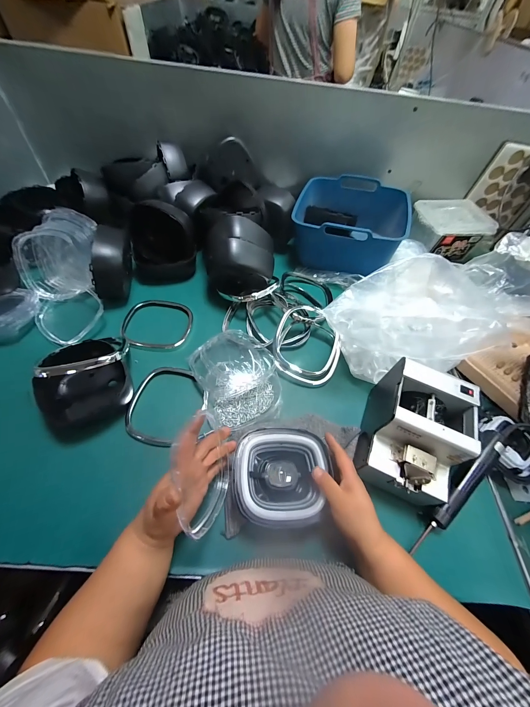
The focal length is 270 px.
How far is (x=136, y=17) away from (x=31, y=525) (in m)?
2.285

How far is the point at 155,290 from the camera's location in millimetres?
699

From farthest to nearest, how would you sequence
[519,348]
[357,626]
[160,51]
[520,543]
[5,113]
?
[160,51] > [5,113] > [519,348] > [520,543] > [357,626]

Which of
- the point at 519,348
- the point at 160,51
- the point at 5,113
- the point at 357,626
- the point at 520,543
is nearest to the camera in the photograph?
the point at 357,626

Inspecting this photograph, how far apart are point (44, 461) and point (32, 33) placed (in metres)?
2.072

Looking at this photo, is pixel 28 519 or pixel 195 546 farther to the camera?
pixel 28 519

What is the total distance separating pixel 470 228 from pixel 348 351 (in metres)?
0.599

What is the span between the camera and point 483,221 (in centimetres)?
81.3

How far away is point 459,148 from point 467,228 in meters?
0.569

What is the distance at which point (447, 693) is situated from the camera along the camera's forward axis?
6.62 inches

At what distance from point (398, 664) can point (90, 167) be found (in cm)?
134.9

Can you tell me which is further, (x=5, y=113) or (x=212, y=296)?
(x=5, y=113)

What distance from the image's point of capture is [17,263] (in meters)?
0.593

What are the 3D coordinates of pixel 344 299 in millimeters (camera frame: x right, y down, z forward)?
(143, -96, 476)

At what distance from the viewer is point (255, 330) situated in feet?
2.027

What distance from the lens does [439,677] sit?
0.576 ft

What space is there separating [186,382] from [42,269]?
0.462m

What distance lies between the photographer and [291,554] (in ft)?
1.365

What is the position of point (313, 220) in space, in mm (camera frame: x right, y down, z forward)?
(146, -401, 801)

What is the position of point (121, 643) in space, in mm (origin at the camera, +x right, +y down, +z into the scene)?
(-159, 321, 295)

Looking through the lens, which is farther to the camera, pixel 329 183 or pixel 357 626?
pixel 329 183

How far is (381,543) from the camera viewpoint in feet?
1.151

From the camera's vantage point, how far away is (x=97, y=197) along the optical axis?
0.682m
